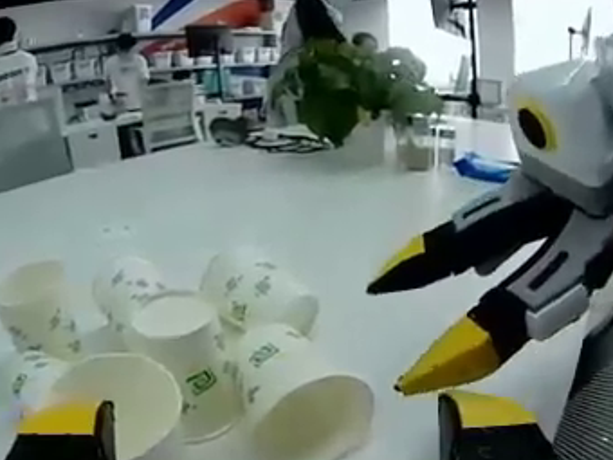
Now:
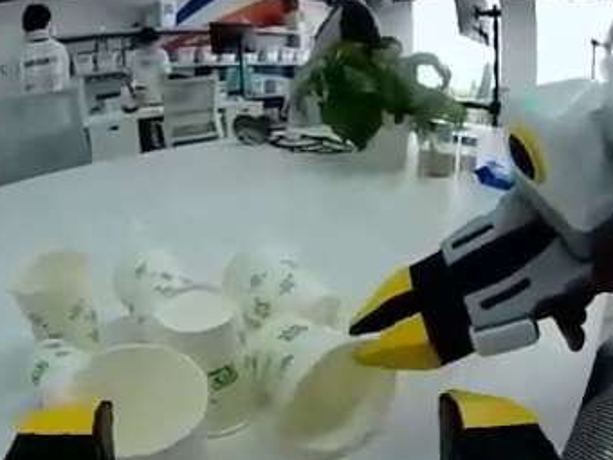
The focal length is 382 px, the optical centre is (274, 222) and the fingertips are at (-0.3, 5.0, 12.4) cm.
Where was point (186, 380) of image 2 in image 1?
[158, 387]
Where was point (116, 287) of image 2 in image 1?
[94, 296]
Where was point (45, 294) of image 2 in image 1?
[25, 306]
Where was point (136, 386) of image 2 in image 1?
[111, 395]
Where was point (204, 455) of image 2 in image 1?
out of view
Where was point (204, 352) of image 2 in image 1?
[181, 358]
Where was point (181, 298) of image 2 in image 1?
[156, 305]
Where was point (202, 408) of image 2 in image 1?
[175, 416]
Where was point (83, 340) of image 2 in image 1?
[63, 350]
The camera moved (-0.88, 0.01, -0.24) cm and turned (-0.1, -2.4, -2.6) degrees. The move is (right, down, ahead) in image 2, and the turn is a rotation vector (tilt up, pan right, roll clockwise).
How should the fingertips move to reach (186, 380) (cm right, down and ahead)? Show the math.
Match in image 1: (158, 387)
Lens distortion: too large to triangulate
Depth ~ 16.8 cm
Right of the camera ~ -4.2 cm
Down from the camera ~ 7.5 cm
Offset = (right, down, depth) - fingertips = (-4.2, 7.5, 16.8) - (-0.3, 5.0, 12.4) = (-3.9, 2.5, 4.4) cm
Between the fingers? no
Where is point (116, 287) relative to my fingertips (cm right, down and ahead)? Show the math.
Match in image 1: (94, 296)
Lens distortion: too large to triangulate
Depth ~ 31.3 cm
Right of the camera ~ -13.9 cm
Down from the camera ~ 5.8 cm
Offset = (right, down, depth) - fingertips = (-13.9, 5.8, 31.3) - (-0.3, 5.0, 12.4) = (-13.6, 0.8, 18.9) cm
Between the fingers? no
